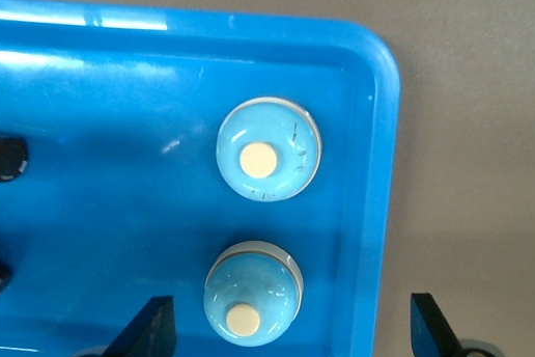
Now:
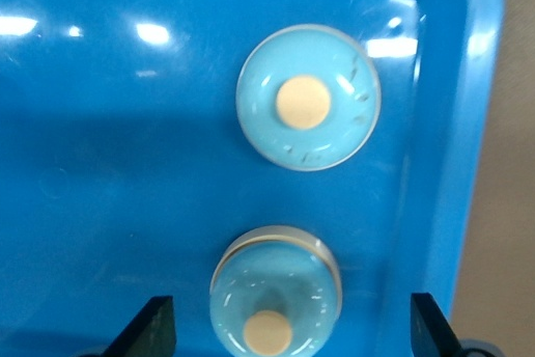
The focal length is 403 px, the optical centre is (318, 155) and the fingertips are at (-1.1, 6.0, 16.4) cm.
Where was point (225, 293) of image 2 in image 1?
[213, 292]
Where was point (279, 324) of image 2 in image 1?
[251, 313]
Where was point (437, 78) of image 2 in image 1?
[360, 131]
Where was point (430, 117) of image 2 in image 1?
[358, 160]
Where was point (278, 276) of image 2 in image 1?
[250, 279]
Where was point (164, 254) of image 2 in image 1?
[170, 263]
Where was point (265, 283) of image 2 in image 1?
[241, 284]
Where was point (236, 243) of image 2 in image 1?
[223, 254]
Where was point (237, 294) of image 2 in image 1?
[222, 292]
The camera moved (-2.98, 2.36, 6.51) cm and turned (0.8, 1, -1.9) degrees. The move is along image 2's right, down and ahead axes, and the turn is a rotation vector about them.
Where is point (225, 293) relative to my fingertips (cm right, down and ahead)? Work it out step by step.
In image 1: (213, 292)
Lens distortion: small
Corrected for the turn = (213, 292) rotated by (-0.8, -1, 1.9) degrees = (200, 295)
Parallax in x = 200 − 225 = -25 px
Pixels from centre = 200 − 318 = -118 px
Depth = (focal length × move right − pixels from centre × move ahead) / parallax = (403 × (-2.98) − (-118) × 6.51) / (-25) = (-1200.94 − (-768.18)) / (-25) = -432.76 / (-25) = 17.3 cm
Right of the camera = (x − centre x) × depth / focal length = (225 − 318) × 17.3 / 403 = -4.0 cm
Down from the camera = (y − centre y) × depth / focal length = (293 − 155) × 17.3 / 403 = 5.9 cm
From the fingertips = (right, down, depth) − fingertips = (-4.0, 5.9, 17.3) − (-1.1, 6.0, 16.4) = (-2.9, -0.1, 0.9) cm
Between the fingers? maybe
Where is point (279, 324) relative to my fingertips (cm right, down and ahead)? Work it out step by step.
In image 1: (251, 313)
Lens distortion: small
Corrected for the turn = (251, 313) rotated by (-0.8, -1, 1.9) degrees = (238, 318)
Parallax in x = 238 − 279 = -41 px
Pixels from centre = 238 − 318 = -80 px
Depth = (focal length × move right − pixels from centre × move ahead) / parallax = (403 × (-2.98) − (-80) × 6.51) / (-41) = (-1200.94 − (-520.8)) / (-41) = -680.14 / (-41) = 16.6 cm
Right of the camera = (x − centre x) × depth / focal length = (279 − 318) × 16.6 / 403 = -1.6 cm
Down from the camera = (y − centre y) × depth / focal length = (324 − 155) × 16.6 / 403 = 7.0 cm
From the fingertips = (right, down, depth) − fingertips = (-1.6, 7.0, 16.6) − (-1.1, 6.0, 16.4) = (-0.5, 1.0, 0.2) cm
Between the fingers? maybe
